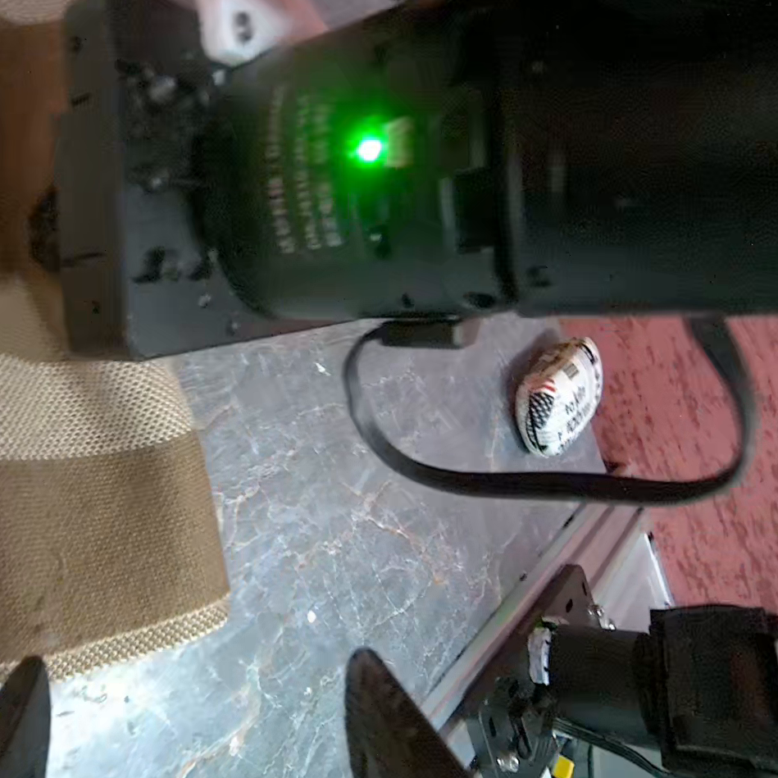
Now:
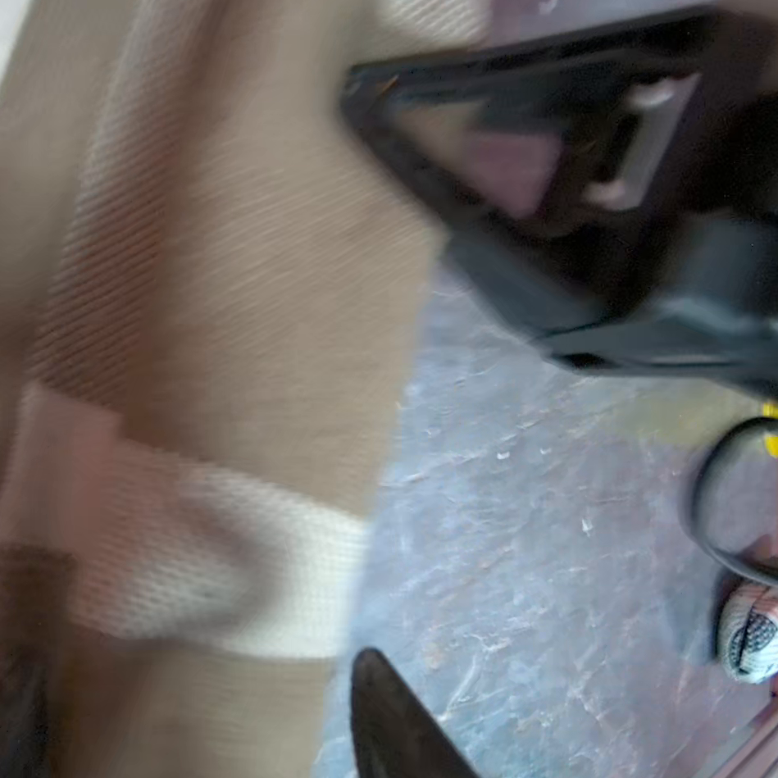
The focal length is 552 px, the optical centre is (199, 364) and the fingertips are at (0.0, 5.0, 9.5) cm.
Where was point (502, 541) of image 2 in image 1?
[217, 402]
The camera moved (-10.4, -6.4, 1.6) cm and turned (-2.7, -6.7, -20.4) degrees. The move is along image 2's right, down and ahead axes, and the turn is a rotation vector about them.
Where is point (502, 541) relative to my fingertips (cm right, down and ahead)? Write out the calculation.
In image 1: (217, 402)
Lens distortion: small
Corrected for the turn = (217, 402) rotated by (2.7, 6.7, 20.4) degrees = (271, 392)
Disparity in x = 271 - 502 = -231 px
Pixels from centre = 271 - 199 = 72 px
Depth = (focal length * move right - pixels from centre * move ahead) / disparity = (552 * (-10.4) - 72 * 1.6) / (-231) = (-5740.8 - 115.2) / (-231) = -5856 / (-231) = 25.4 cm
Right of the camera ~ 14.0 cm
Down from the camera ~ 7.6 cm
From the fingertips = (right, down, depth) - fingertips = (14.0, 7.6, 25.4) - (0.0, 5.0, 9.5) = (14.0, 2.6, 15.9) cm
Between the fingers? no
